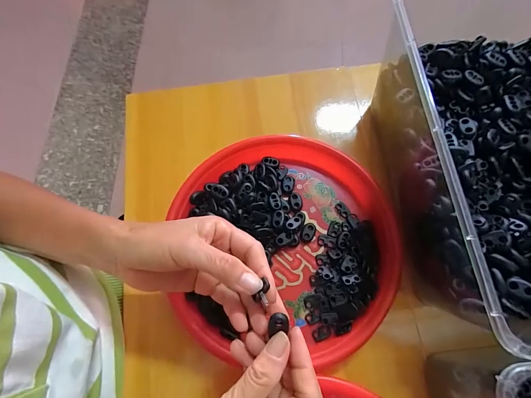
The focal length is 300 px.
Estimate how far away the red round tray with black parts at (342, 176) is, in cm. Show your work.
Endpoints: (166, 219), (395, 219)
Physical size: about 24.5 cm
Apparent size = 395 - 166 = 229 px
Distance from the camera = focal length * physical size / apparent size = 300 * 24.5 / 229 = 32.1 cm
